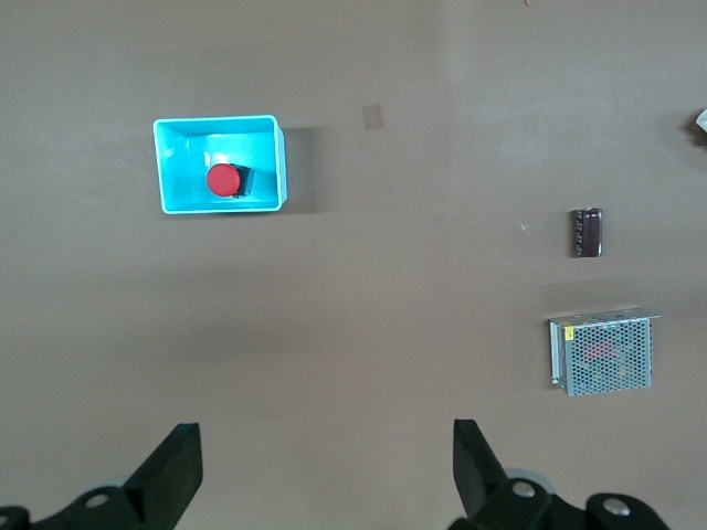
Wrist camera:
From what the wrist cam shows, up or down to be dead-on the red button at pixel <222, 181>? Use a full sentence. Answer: The gripper, to aim squarely at the red button at pixel <222, 181>, must move in the image up.
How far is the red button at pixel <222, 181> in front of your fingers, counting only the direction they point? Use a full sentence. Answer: Along the tool axis, the red button at pixel <222, 181> sits beyond the tool tip by 34.1 centimeters.
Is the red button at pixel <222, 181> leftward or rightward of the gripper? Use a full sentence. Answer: Relative to the end effector, the red button at pixel <222, 181> falls on the left.
